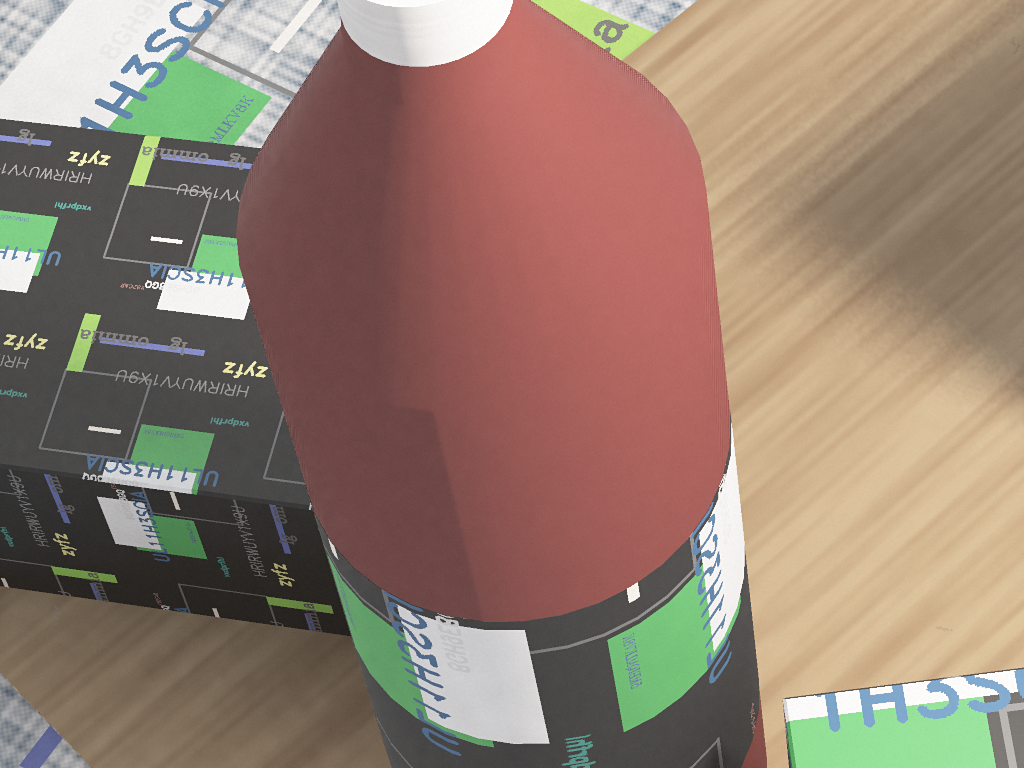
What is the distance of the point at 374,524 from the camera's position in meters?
0.68

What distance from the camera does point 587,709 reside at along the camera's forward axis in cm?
72.7

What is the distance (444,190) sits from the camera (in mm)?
608

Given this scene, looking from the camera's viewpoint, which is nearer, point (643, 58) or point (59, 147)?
point (59, 147)

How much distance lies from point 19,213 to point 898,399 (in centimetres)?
22.7

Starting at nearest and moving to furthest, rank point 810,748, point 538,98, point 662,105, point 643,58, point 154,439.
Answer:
point 538,98 → point 662,105 → point 810,748 → point 154,439 → point 643,58

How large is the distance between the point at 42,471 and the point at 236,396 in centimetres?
4.9

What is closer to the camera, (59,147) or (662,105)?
(662,105)

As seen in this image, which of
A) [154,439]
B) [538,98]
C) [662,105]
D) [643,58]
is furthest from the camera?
[643,58]

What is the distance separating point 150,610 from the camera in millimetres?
885

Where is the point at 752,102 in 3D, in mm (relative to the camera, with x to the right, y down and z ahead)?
(65, -76, 951)

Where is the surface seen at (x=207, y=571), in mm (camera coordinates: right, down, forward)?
(-75, 46, 861)

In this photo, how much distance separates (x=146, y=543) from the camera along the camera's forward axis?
2.805 feet

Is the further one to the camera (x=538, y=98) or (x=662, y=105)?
(x=662, y=105)

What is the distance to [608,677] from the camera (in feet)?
2.36

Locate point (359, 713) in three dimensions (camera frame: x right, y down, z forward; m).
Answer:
(-0.037, 0.081, 0.862)

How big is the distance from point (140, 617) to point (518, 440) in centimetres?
26.8

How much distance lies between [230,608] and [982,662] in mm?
186

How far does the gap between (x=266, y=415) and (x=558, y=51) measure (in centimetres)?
24.1

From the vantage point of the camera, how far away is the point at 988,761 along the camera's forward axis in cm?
73.6

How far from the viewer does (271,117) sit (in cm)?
96.9

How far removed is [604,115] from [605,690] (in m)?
0.15

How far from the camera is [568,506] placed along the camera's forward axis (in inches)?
26.03
